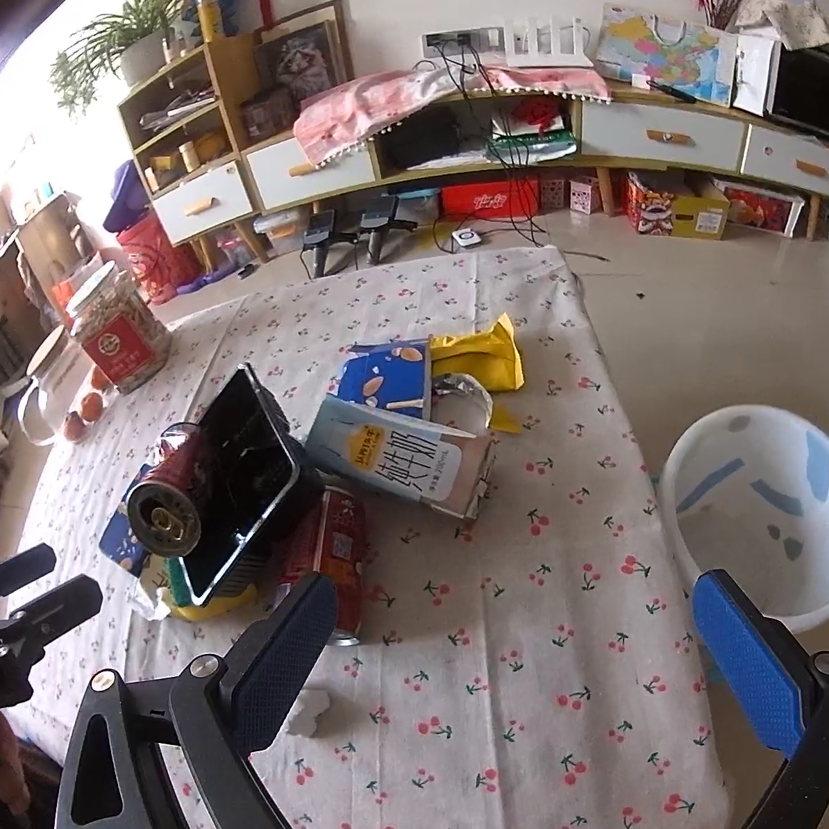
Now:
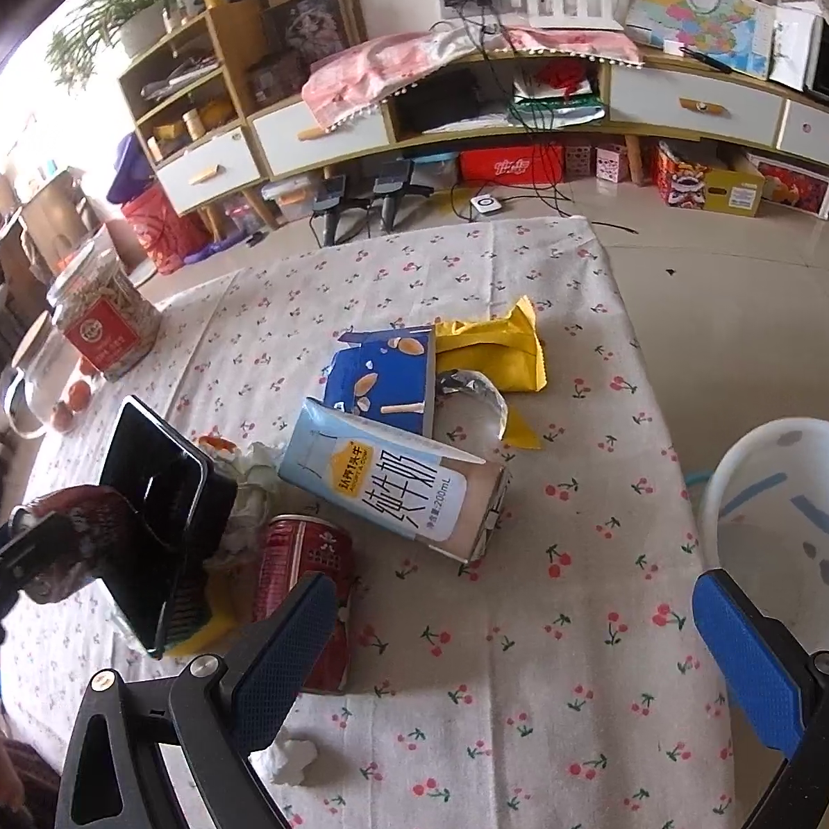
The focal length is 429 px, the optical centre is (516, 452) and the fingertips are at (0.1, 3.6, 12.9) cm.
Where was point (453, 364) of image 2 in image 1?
[445, 369]
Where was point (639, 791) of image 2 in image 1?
[622, 723]
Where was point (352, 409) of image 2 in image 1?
[363, 404]
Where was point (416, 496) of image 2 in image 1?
[420, 466]
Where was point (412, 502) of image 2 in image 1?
[416, 471]
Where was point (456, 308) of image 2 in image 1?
[446, 326]
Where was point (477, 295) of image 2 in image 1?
[463, 315]
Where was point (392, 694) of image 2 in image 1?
[399, 642]
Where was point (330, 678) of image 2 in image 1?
[344, 629]
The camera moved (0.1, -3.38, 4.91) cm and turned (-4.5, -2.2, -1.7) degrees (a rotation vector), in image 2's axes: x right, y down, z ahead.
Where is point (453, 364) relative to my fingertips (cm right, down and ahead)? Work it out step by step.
Same point in image 1: (445, 369)
Lens distortion: small
Without the rotation = (445, 369) rotated by (4.5, 2.2, 1.7) degrees = (464, 332)
Disparity in y = 332 − 364 = -32 px
Pixels from centre = 332 − 452 = -120 px
Depth = (focal length × move down − pixels from centre × move ahead) ÷ disparity = (429 × (-3.38) − (-120) × 4.91) ÷ (-32) = (-1450.02 − (-589.2)) ÷ (-32) = -860.82 ÷ (-32) = 26.9 cm
Right of the camera ≈ -4.1 cm
Down from the camera ≈ -5.6 cm
Offset = (right, down, depth) − fingertips = (-4.1, -5.6, 26.9) − (0.1, 3.6, 12.9) = (-4.2, -9.2, 14.0) cm
Between the fingers? no
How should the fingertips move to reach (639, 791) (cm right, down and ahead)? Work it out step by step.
Same point in image 1: (622, 723)
Lens distortion: too large to triangulate
Depth ≈ 15.7 cm
Right of the camera ≈ 6.1 cm
Down from the camera ≈ 16.9 cm
Offset = (right, down, depth) − fingertips = (6.1, 16.9, 15.7) − (0.1, 3.6, 12.9) = (6.0, 13.3, 2.8) cm
Between the fingers? no
